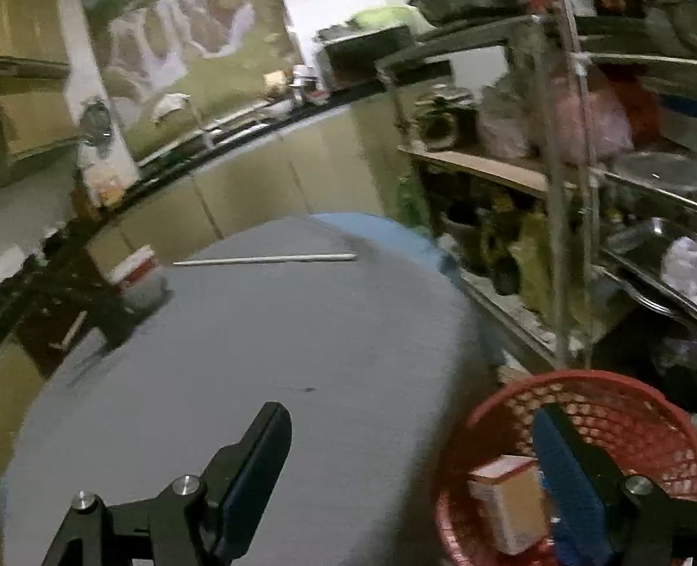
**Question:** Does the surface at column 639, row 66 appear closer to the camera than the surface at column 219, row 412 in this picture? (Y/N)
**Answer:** N

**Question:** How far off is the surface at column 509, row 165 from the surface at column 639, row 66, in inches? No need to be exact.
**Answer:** The distance from the surface at column 639, row 66 to the surface at column 509, row 165 is 14 inches.

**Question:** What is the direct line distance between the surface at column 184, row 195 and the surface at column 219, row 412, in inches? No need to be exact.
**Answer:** distance from the surface at column 184, row 195 to the surface at column 219, row 412 is roughly 57 inches

